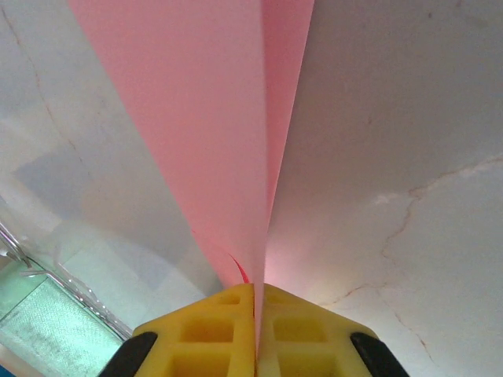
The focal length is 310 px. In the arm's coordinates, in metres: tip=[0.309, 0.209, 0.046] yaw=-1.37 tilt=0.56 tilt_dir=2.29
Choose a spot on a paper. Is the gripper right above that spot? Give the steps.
Paper: pixel (203, 72)
Where the gripper would land: (297, 226)
Gap right in the image ≈ -0.033 m
Gap up in the image ≈ 0.054 m
Image right, in the arm's axes = (cos(yaw), sin(yaw)) = (cos(-1.37), sin(-1.37)) = (0.199, -0.980)
Image up, in the arm's axes = (-sin(yaw), cos(yaw)) = (0.980, 0.199)
Move = gap right · image right + gap up · image up = -0.033 · (0.199, -0.980) + 0.054 · (0.980, 0.199) = (0.046, 0.043) m
New position = tip + move = (0.309, 0.209) + (0.046, 0.043) = (0.355, 0.252) m
Length of the move = √(0.046² + 0.043²) = 0.063 m
Lined up (within 0.02 m)? 0.063 ≥ 0.02, so no
